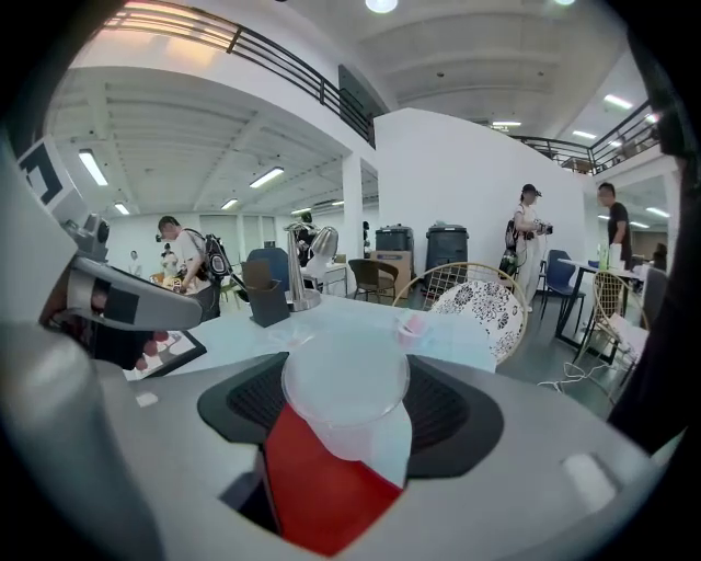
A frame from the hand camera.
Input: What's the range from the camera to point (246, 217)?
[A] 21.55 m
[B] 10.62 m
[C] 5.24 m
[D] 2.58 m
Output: C
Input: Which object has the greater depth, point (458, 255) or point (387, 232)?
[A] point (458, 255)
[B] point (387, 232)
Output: B
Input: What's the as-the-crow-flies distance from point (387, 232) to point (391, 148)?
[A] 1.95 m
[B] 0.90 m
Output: A
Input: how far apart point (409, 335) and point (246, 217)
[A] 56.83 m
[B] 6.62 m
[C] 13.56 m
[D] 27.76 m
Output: B
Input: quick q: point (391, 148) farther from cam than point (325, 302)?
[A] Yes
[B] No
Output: A
